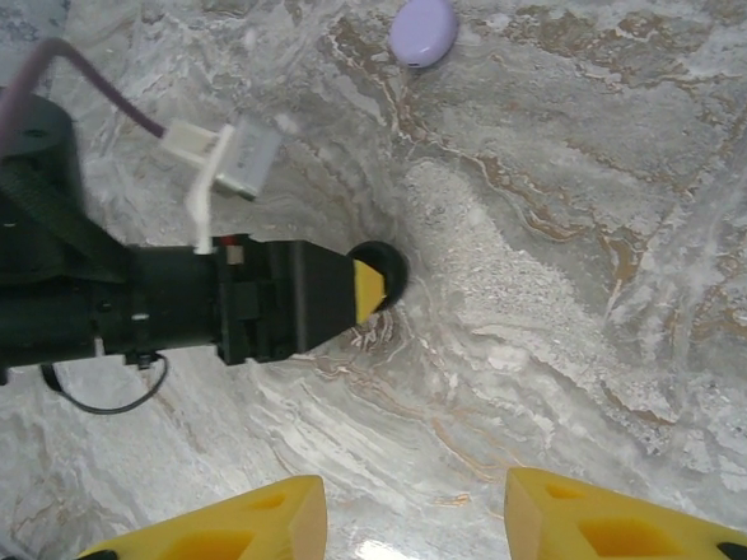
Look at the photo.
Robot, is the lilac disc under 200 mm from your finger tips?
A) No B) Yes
A
